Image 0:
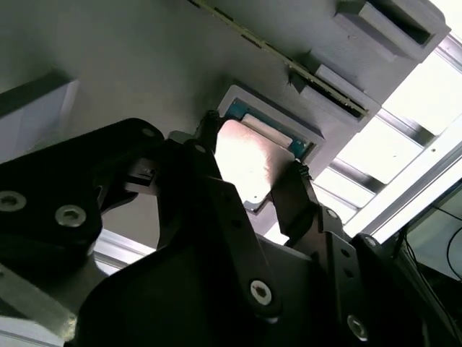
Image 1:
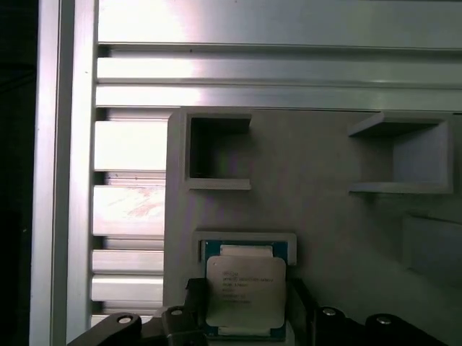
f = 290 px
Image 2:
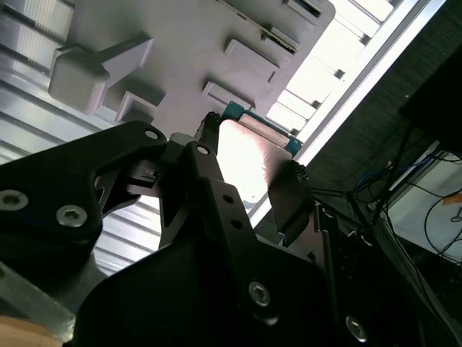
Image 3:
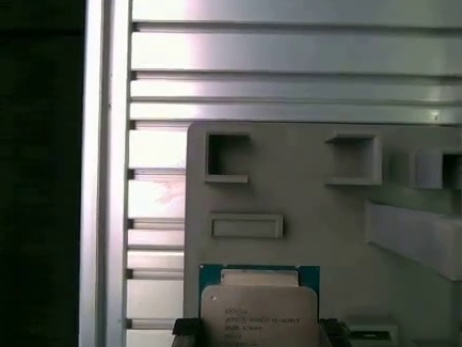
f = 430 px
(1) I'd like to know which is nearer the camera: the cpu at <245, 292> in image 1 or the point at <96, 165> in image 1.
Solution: the cpu at <245, 292> in image 1
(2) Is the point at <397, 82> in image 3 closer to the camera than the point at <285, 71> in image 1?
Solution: no
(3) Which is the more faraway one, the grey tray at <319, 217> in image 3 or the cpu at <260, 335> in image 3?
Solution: the grey tray
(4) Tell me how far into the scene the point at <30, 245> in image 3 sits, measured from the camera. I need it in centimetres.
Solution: 117.0cm
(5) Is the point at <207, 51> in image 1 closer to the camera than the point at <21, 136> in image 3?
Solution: yes
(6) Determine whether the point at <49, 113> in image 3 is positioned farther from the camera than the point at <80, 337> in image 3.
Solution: yes
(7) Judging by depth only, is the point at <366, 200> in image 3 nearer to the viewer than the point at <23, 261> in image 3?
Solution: yes
